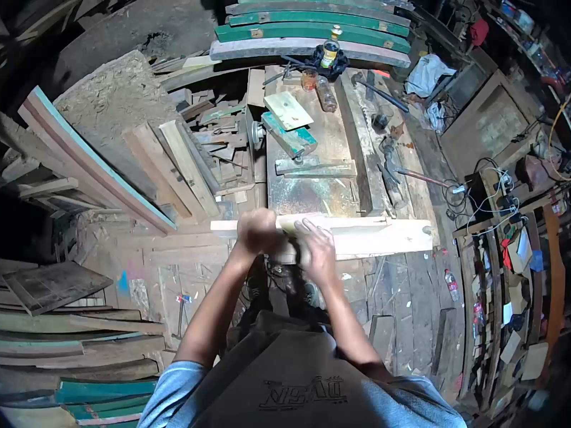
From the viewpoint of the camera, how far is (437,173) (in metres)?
1.62

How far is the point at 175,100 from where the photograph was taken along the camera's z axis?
1002mm

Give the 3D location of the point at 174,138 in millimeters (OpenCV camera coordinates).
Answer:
(-502, -342, 866)

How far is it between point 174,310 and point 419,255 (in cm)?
186.2

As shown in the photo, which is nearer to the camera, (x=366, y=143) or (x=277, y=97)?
(x=366, y=143)

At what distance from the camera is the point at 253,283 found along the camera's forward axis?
1.34 metres

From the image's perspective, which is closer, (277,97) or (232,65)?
(277,97)

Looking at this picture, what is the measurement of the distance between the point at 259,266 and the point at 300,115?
98.8 centimetres

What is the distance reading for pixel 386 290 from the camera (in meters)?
1.38

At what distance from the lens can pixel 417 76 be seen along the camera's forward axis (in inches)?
63.19

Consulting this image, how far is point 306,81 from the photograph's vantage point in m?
0.83

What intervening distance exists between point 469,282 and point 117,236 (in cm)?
289.3

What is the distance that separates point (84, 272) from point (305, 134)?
1875mm

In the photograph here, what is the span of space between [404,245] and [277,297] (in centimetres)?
94.2

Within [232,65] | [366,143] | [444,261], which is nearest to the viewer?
[366,143]

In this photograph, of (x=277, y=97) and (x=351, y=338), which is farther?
(x=277, y=97)

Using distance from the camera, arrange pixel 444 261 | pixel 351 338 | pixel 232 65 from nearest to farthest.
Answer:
1. pixel 351 338
2. pixel 232 65
3. pixel 444 261

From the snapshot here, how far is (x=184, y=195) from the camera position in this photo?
1161 mm

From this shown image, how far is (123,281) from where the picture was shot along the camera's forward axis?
1285mm

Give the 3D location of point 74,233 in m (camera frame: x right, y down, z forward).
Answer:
(-1.994, 0.195, 1.340)

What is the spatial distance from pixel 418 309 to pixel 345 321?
1.34 meters

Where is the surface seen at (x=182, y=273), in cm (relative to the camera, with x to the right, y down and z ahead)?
(-71.3, 41.7, 136.6)

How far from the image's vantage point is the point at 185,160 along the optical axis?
3.209ft
